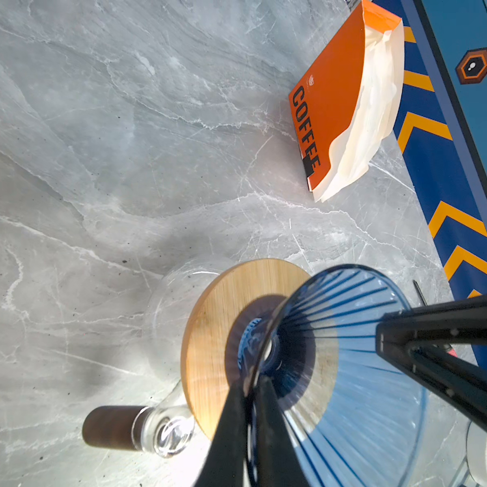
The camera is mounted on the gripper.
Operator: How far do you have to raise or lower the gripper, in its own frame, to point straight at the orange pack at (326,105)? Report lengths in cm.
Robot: It's 7.5cm up.
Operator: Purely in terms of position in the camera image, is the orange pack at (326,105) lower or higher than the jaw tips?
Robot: The orange pack at (326,105) is higher in the camera image.
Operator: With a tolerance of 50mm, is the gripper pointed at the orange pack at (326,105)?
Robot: no
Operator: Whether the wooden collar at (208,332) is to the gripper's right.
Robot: no
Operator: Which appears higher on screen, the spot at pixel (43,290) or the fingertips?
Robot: In the photo, the spot at pixel (43,290) appears higher than the fingertips.
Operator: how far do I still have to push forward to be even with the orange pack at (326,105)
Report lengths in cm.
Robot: I'd say 26.8cm.
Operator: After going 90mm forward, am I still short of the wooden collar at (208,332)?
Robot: no
